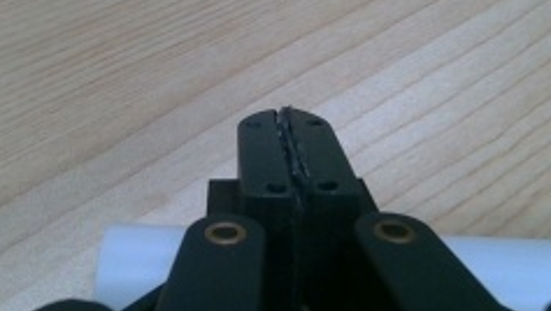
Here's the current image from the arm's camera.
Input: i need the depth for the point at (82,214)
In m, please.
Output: 0.129 m.
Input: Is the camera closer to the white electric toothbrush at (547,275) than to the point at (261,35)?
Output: Yes.
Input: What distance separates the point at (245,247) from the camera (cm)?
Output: 7.0 cm.
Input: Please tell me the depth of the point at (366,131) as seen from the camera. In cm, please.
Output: 14.7 cm.
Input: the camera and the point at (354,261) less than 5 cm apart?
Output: No.
